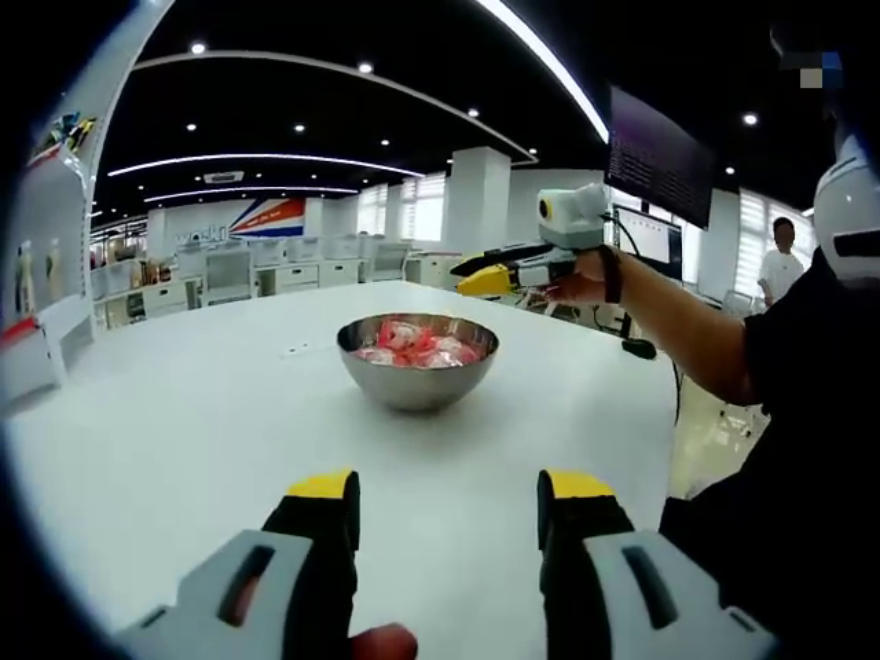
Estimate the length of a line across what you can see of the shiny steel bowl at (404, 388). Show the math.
Actual size ≈ 15.5 cm
Edges: (344, 362), (491, 362)
Size in the image = 491 - 344 = 147 px
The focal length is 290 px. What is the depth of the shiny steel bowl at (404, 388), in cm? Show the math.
Depth = focal length · actual size / size in the image = 290 · 15.5 / 147 = 30.6 cm
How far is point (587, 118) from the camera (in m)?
2.256
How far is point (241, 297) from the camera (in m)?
1.821
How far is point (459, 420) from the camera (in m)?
0.344
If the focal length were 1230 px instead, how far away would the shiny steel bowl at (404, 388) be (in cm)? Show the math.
Depth = focal length · actual size / size in the image = 1230 · 15.5 / 147 = 129.7 cm
